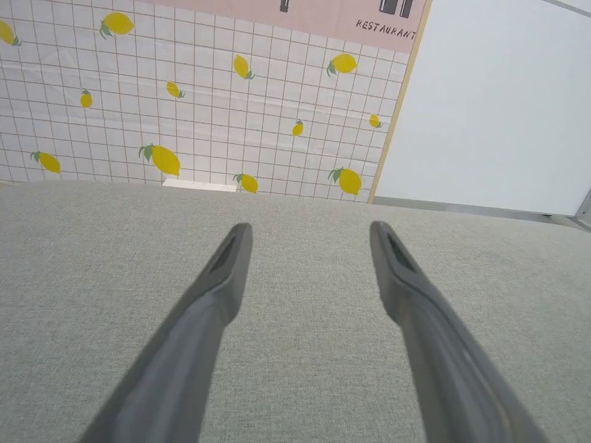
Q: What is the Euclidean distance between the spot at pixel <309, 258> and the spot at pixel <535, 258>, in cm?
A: Approximately 33.8 centimetres
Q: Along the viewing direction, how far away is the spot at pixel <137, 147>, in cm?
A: Approximately 87.2 centimetres
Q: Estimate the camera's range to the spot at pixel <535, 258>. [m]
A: Approximately 0.414 metres
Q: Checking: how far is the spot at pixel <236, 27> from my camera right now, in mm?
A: Approximately 736 millimetres
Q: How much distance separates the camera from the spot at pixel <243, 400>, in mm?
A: Approximately 197 millimetres
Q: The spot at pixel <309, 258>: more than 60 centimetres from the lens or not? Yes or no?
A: No
